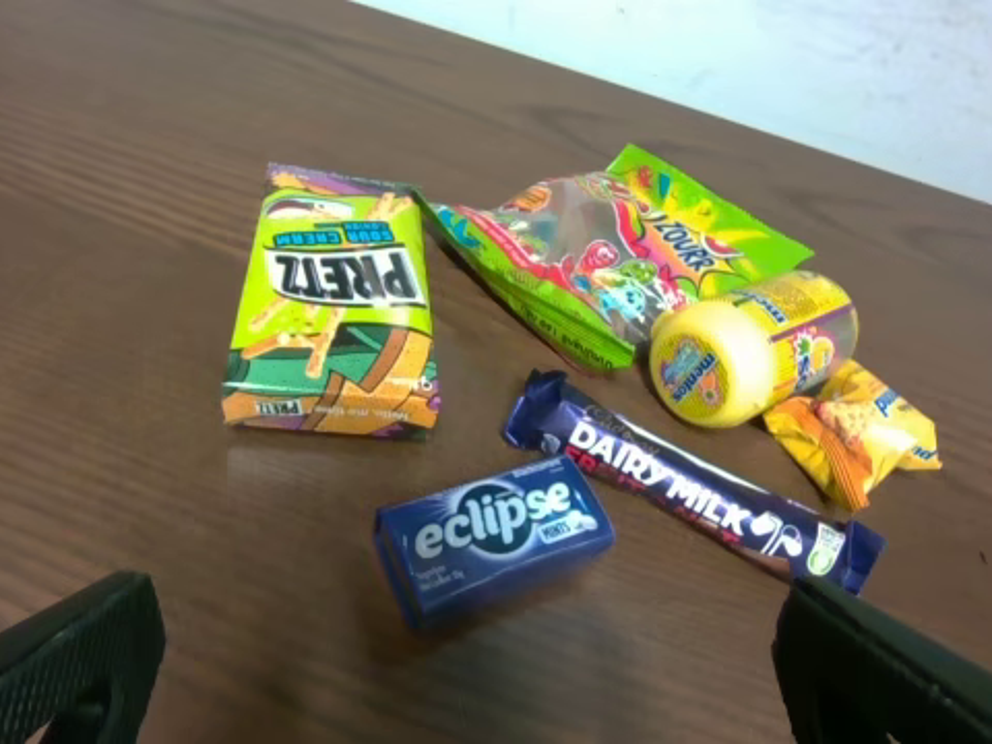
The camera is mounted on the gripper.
Question: How far forward, along the gripper's axis, is the small yellow packet at column 856, row 435 from the tips of the jaws? Answer in cm. Number only.
Answer: 16.6

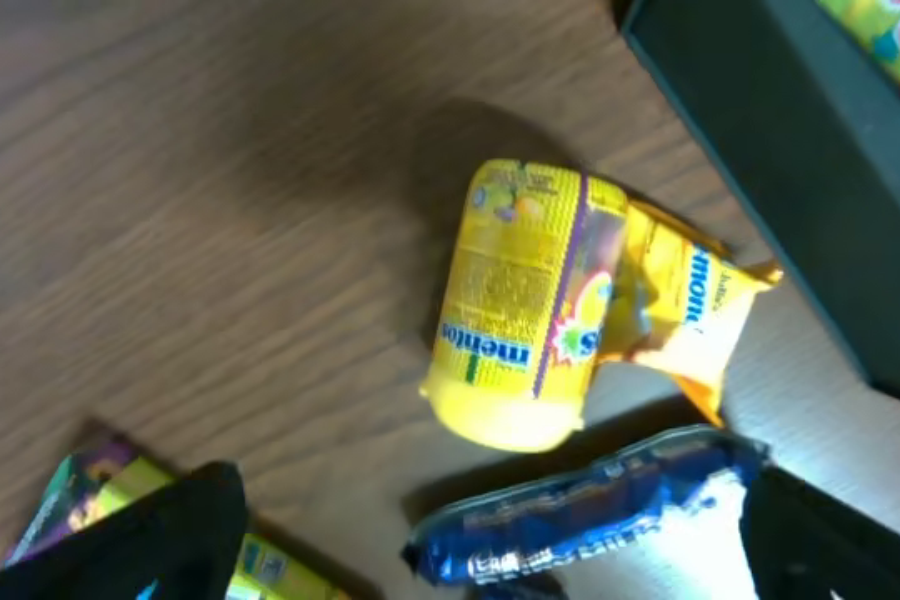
Question: How far forward, along the gripper's axis, is the small yellow packet at column 682, row 297 from the tips of the jaws? Answer in cm. Number only.
Answer: 9.7

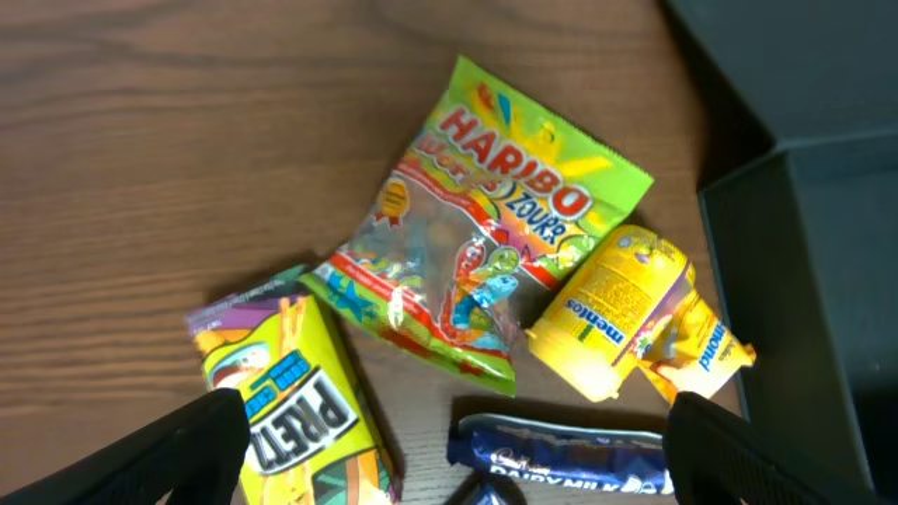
Question: How far forward, along the gripper's axis, is the yellow packet at column 696, row 355 from the tips of the jaws? Answer in cm. Number only.
Answer: 12.9

